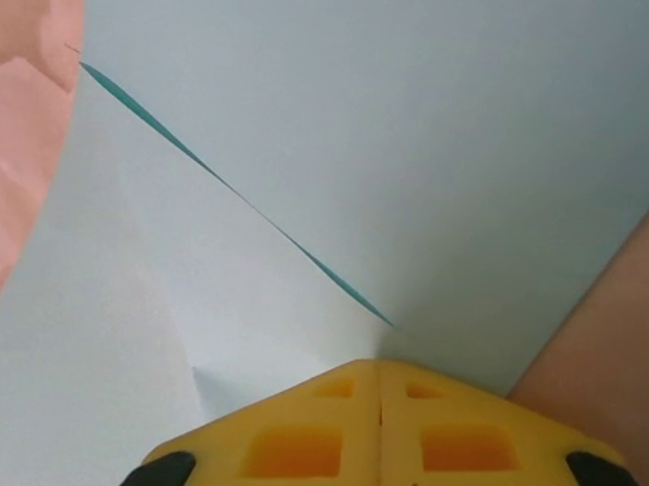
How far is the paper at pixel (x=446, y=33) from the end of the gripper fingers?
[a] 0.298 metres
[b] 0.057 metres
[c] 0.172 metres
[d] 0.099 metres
[b] 0.057 metres
